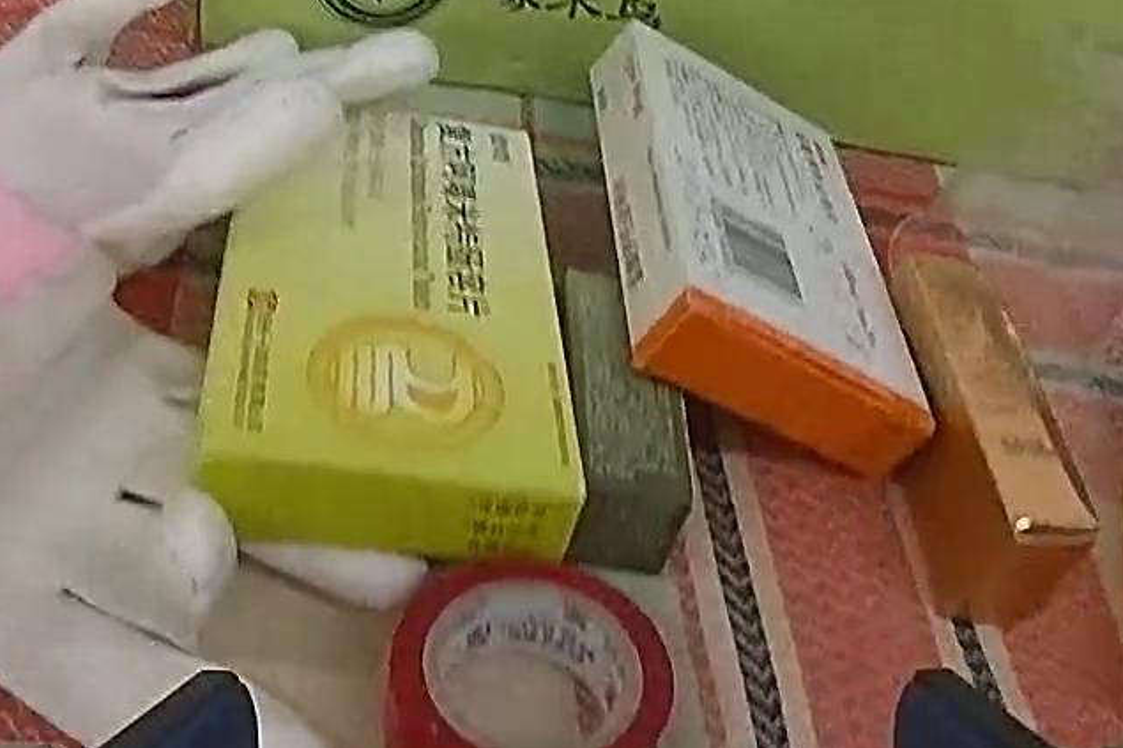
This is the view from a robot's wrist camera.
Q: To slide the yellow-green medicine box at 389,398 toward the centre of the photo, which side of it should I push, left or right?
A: left
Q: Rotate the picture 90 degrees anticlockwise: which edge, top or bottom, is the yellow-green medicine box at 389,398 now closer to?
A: bottom
